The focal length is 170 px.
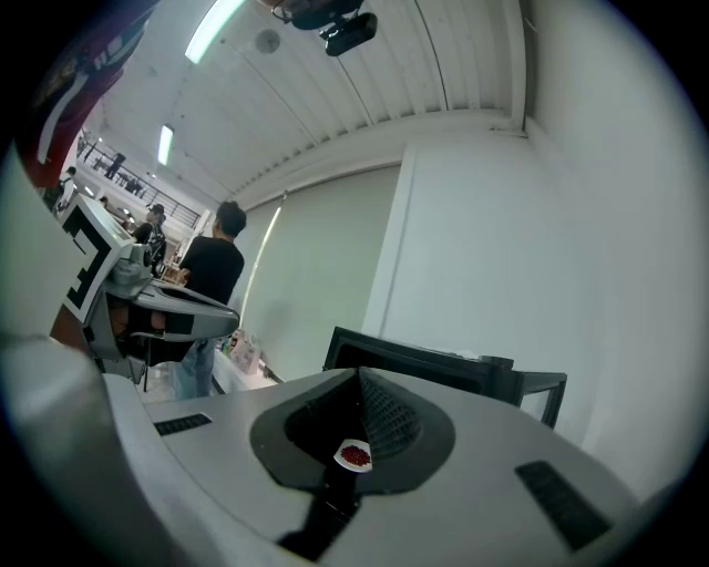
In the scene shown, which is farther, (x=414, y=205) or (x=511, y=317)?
(x=414, y=205)

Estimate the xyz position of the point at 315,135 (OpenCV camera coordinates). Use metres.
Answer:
(-0.515, -1.833, 1.670)

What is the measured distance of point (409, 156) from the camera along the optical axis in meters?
1.207

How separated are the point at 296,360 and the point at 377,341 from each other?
3.604 feet

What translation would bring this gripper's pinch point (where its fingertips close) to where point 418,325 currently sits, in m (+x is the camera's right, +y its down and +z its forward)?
(0.308, 0.158, 0.668)

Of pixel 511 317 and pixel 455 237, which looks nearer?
pixel 511 317

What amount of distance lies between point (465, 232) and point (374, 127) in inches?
62.09

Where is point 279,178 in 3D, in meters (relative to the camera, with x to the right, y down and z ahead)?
(-1.170, -1.577, 2.191)

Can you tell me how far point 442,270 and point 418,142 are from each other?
132.2 centimetres

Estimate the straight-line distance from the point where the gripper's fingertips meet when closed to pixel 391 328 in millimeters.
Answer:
762

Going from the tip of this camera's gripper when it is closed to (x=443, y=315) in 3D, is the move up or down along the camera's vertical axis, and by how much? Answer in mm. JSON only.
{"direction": "down", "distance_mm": 106}

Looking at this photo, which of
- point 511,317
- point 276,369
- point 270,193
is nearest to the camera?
point 511,317

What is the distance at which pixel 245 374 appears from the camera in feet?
4.287

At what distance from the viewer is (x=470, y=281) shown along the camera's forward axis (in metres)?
0.730

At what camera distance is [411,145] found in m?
1.256

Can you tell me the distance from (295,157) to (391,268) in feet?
7.374

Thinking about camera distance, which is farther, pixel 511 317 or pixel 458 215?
pixel 458 215

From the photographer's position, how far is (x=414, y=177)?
1.111 m

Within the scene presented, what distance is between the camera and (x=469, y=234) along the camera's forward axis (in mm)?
807

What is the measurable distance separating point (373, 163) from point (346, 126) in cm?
65.2

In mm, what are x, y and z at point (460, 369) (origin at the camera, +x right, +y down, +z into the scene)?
(212, 179, 287)

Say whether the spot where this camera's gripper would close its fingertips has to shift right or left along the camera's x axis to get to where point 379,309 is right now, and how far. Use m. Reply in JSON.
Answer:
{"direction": "right", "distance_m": 0.130}

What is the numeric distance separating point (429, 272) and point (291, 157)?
2503 millimetres

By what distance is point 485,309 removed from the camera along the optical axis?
65.7 cm

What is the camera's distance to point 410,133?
4.297 feet

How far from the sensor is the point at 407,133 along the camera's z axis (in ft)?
4.327

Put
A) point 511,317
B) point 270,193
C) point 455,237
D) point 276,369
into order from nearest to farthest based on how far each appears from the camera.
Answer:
point 511,317
point 455,237
point 276,369
point 270,193
